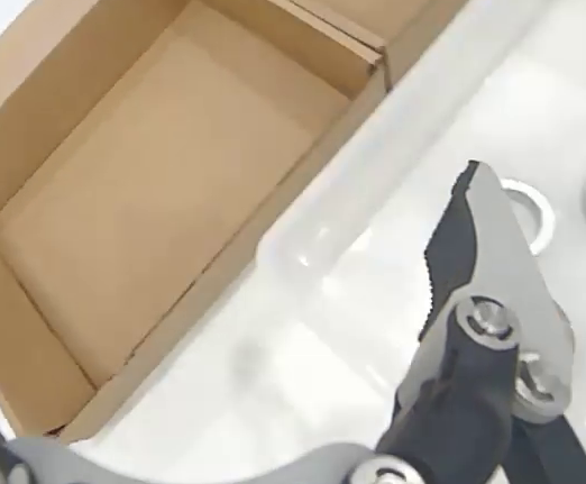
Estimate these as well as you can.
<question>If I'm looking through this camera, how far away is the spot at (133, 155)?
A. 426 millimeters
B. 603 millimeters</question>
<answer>A.</answer>
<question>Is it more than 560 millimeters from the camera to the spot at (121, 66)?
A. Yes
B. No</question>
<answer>B.</answer>
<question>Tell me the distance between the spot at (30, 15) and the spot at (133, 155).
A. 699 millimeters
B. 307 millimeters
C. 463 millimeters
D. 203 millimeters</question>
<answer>B.</answer>
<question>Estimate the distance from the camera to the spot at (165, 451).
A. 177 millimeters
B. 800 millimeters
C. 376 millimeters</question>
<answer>C.</answer>
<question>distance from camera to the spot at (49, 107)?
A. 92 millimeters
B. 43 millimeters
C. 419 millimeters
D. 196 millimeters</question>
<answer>C.</answer>
